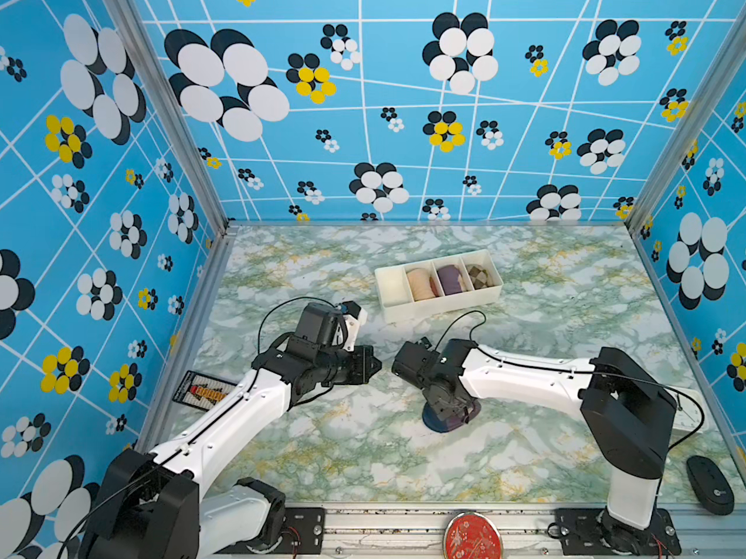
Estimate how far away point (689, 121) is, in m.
0.98
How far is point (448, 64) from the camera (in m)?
0.92
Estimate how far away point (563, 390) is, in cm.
50.4
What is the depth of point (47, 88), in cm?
68.8
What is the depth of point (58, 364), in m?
0.69
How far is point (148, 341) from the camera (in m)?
0.93
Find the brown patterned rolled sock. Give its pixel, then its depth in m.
(478, 274), 1.048 m
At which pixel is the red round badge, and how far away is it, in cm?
(473, 547), 70.6 cm
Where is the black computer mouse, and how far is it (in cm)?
(709, 486), 77.6 cm
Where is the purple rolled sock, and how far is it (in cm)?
(448, 275), 104.8 cm
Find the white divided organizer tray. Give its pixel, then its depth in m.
(417, 283), 1.022 m
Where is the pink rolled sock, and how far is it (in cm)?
(422, 287), 101.7 cm
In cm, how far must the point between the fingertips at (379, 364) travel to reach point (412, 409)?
13.4
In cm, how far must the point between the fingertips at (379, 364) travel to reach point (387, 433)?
14.6
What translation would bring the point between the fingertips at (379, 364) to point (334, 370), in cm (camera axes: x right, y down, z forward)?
-6.8, -2.1, -12.8
